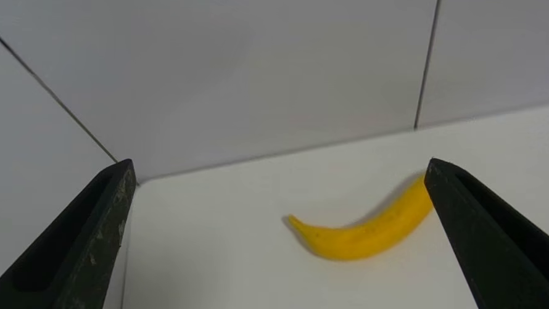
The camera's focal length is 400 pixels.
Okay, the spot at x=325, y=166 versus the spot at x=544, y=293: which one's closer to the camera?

The spot at x=544, y=293

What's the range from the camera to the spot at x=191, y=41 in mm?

407 mm

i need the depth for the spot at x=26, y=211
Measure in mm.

391 mm

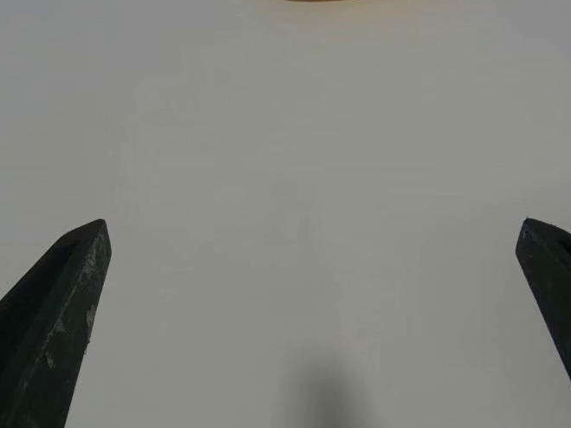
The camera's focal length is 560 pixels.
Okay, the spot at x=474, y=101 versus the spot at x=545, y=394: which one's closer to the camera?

The spot at x=545, y=394

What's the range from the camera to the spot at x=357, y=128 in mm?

318 mm

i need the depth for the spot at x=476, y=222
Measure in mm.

260 mm

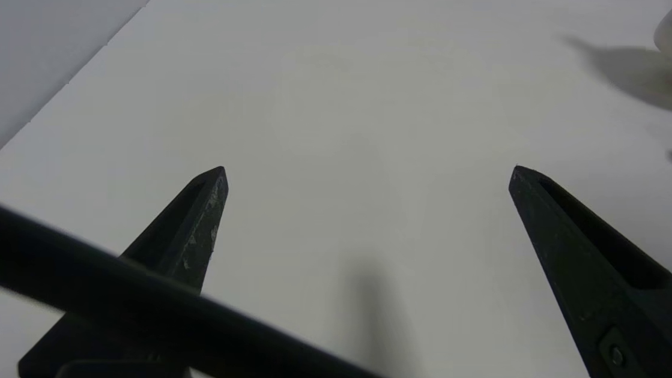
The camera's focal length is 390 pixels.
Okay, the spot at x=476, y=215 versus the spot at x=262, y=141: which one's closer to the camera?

The spot at x=476, y=215

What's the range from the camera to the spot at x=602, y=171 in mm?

259 mm

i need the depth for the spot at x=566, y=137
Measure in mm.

283 mm

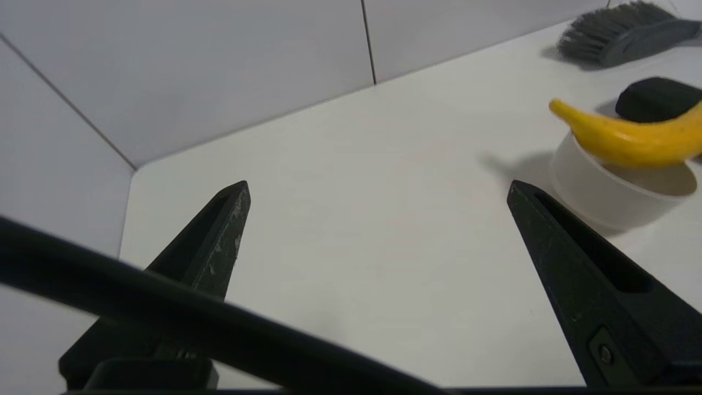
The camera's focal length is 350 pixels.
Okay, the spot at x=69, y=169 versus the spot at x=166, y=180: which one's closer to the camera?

The spot at x=69, y=169

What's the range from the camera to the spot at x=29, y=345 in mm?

303 mm

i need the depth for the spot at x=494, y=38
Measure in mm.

562 mm

